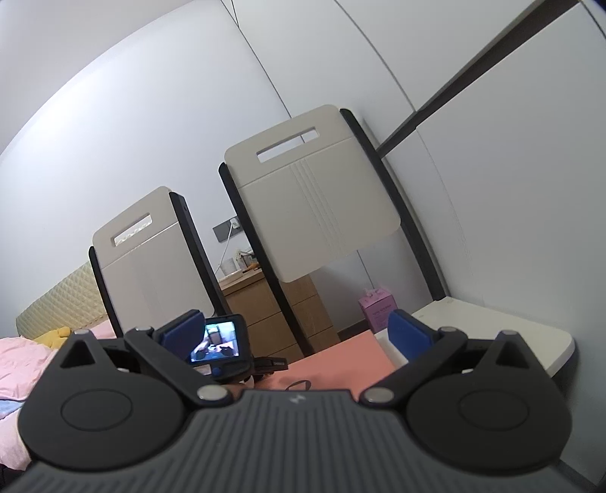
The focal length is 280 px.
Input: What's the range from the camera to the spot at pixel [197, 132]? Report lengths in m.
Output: 1.42 metres
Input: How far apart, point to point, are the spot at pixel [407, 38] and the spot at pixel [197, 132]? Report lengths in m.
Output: 1.36 metres
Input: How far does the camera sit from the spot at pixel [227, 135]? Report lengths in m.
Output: 1.42 metres
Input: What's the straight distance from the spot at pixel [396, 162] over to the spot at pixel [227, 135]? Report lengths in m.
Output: 1.13 metres
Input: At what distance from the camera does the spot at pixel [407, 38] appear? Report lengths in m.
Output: 0.30 metres
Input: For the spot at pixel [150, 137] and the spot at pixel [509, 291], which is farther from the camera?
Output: the spot at pixel [150, 137]
